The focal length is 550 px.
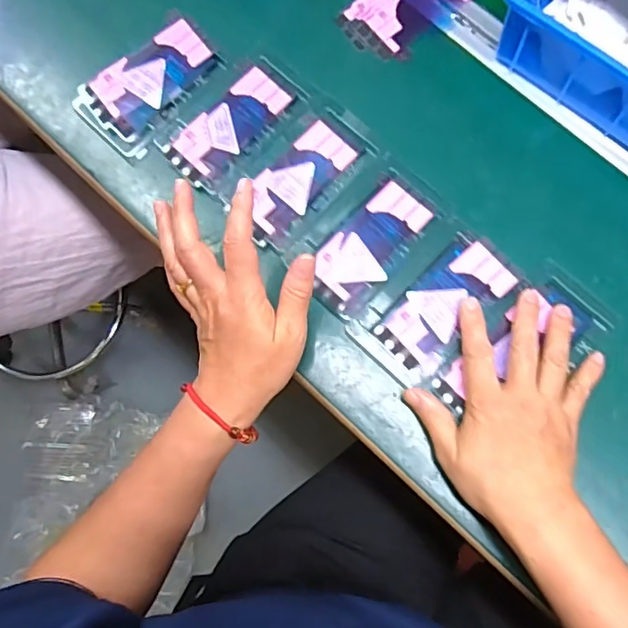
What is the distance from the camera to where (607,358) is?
1.312 ft

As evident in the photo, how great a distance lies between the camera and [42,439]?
1.075 meters

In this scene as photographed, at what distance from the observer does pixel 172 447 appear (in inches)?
15.03

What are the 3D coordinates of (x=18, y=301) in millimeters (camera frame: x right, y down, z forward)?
(-351, -12, 676)

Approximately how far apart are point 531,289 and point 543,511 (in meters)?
0.162

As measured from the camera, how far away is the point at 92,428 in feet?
3.536

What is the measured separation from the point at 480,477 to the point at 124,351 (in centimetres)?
97.0

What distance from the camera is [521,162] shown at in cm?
45.6

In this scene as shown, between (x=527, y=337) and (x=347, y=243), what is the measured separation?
153 mm

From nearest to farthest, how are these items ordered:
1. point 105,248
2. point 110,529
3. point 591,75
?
point 110,529
point 591,75
point 105,248

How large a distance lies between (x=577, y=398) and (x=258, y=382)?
22.7 cm

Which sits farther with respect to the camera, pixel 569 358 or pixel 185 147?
pixel 185 147

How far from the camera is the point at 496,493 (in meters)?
0.349

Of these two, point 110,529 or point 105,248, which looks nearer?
point 110,529

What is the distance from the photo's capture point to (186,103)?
1.581 ft

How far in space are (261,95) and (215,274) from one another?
185 mm

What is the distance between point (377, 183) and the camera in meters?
0.447

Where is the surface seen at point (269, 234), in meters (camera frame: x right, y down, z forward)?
(-0.035, -0.062, 0.444)

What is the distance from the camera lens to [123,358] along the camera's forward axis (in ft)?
3.880

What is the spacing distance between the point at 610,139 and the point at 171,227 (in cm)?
35.4

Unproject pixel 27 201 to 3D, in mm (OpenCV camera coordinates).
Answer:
(-322, -124, 649)

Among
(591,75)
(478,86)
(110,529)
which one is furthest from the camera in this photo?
(478,86)

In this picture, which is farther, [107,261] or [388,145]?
[107,261]
